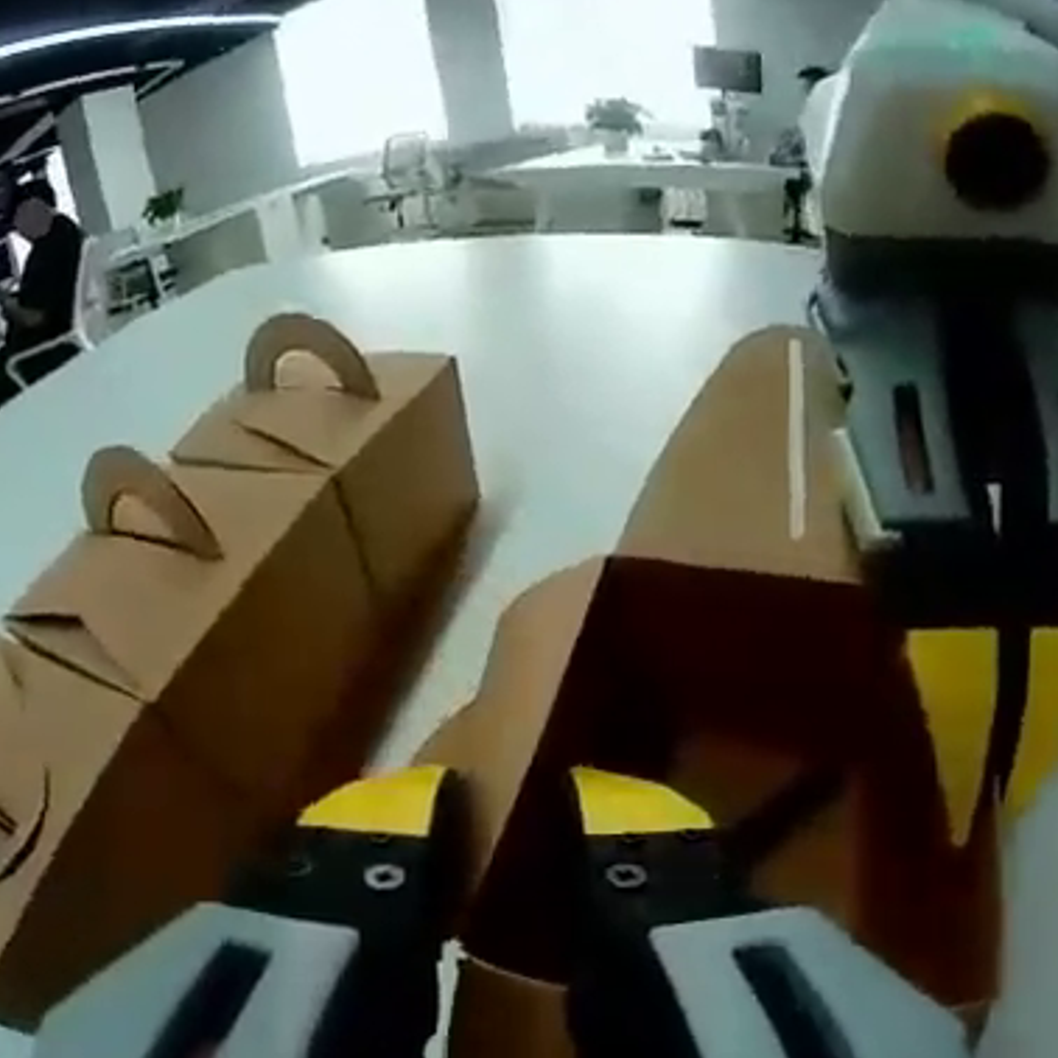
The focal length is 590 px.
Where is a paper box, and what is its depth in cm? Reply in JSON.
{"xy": [382, 432], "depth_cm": 21.6}
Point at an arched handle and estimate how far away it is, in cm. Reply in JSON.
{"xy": [116, 502], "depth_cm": 16.8}
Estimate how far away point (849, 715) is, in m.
0.147
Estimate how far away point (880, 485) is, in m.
0.109
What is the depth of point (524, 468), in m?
0.327
